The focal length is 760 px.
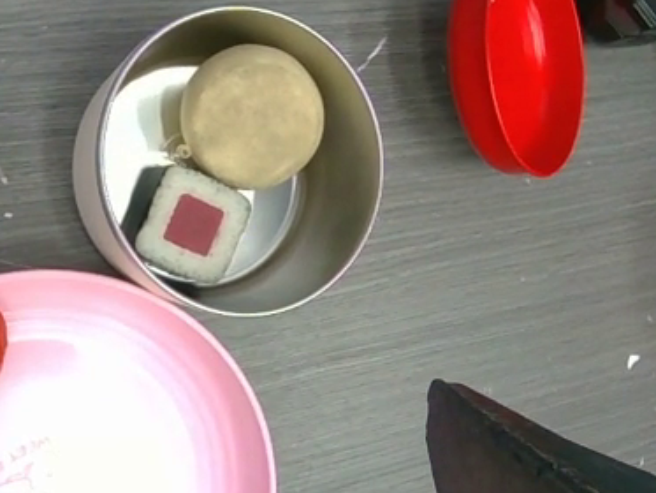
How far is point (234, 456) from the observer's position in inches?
13.15

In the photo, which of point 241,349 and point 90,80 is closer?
point 90,80

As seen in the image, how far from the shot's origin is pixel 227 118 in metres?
0.307

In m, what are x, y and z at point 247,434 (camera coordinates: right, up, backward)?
(-0.036, -0.083, -0.330)

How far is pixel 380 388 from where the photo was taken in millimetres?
390

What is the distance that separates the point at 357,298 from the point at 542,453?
27.9 cm

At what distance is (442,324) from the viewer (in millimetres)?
407

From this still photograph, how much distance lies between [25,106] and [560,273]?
298 millimetres

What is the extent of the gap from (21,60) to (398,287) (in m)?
0.209

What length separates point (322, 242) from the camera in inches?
13.16

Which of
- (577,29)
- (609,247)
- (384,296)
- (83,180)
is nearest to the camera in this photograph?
(83,180)

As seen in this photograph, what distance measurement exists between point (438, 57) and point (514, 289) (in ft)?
0.426

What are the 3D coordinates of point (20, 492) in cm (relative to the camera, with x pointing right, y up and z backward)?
(-12.9, -10.3, -29.8)

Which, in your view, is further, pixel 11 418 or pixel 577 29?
pixel 577 29

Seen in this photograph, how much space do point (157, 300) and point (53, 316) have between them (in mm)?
43

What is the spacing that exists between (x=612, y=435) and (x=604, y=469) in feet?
1.308

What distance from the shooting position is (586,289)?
1.493 feet

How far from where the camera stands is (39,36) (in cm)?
30.8

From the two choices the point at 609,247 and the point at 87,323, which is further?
the point at 609,247

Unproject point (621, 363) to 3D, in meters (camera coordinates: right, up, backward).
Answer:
(0.169, -0.069, -0.469)

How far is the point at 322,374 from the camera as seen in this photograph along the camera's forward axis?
0.374 meters

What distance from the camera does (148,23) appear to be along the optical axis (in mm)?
330

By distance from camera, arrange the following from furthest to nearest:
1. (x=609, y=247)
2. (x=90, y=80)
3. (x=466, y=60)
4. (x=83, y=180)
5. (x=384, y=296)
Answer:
(x=609, y=247), (x=384, y=296), (x=466, y=60), (x=90, y=80), (x=83, y=180)
